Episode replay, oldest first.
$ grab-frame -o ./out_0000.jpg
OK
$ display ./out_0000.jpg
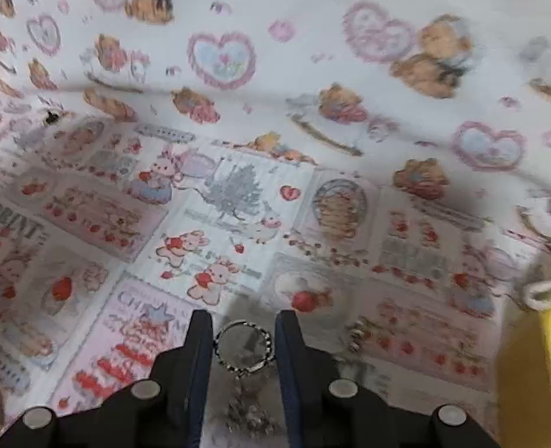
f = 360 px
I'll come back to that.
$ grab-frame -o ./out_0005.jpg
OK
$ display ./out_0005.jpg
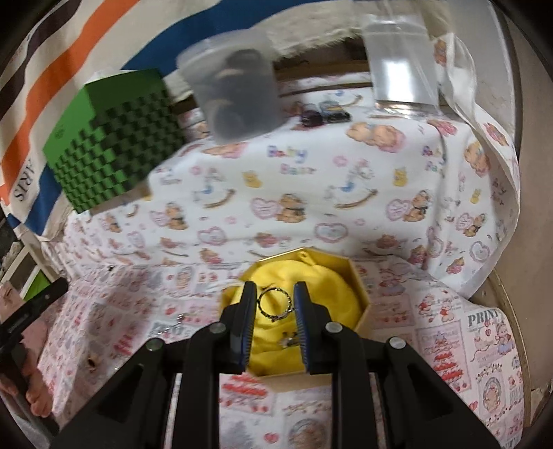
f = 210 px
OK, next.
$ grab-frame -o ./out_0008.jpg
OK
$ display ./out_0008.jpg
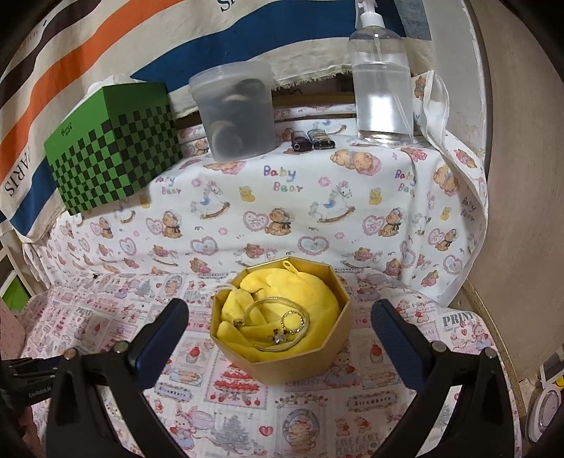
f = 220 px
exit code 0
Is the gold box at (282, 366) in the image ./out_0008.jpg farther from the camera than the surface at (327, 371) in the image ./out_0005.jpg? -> Yes
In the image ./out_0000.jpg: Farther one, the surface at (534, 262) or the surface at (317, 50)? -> The surface at (534, 262)
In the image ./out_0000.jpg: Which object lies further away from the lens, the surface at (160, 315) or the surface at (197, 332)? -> The surface at (160, 315)
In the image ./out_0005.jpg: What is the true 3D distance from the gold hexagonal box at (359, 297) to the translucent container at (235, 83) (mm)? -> 202 mm
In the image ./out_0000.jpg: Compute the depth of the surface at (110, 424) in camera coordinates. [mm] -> 57 mm
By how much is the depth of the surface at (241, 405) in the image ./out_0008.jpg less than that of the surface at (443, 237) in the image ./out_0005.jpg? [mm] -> 24 mm
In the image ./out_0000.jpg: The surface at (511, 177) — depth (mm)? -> 152 mm
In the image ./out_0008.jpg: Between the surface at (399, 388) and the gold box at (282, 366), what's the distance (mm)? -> 105 mm
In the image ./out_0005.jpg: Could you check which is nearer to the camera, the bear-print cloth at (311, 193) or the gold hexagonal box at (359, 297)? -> The gold hexagonal box
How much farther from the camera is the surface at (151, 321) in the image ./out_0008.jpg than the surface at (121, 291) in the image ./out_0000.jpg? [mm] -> 71 mm
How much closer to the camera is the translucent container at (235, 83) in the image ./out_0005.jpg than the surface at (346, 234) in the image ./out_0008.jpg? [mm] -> 81 mm
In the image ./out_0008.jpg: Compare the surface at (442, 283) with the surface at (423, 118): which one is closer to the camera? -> The surface at (423, 118)
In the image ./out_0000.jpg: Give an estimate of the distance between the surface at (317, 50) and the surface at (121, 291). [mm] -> 137 mm
